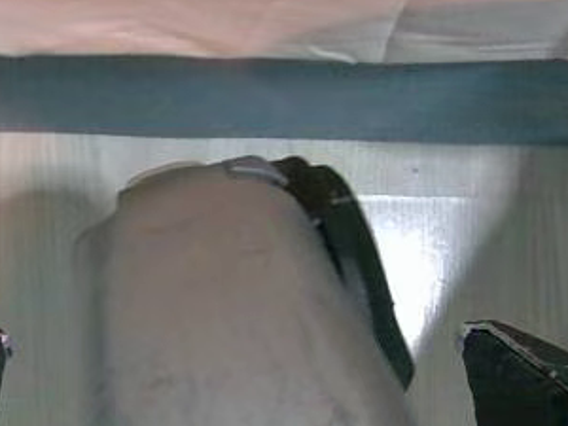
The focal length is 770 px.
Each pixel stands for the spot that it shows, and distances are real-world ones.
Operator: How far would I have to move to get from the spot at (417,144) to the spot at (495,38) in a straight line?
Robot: 218 millimetres.
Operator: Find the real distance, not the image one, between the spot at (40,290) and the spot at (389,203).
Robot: 253 millimetres.
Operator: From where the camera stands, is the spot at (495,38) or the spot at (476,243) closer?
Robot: The spot at (495,38).
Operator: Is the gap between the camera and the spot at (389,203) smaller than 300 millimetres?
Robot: Nope.
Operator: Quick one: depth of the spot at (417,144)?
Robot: 565 millimetres.
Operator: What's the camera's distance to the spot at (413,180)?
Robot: 564 millimetres.
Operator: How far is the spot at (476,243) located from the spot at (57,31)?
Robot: 357 millimetres.
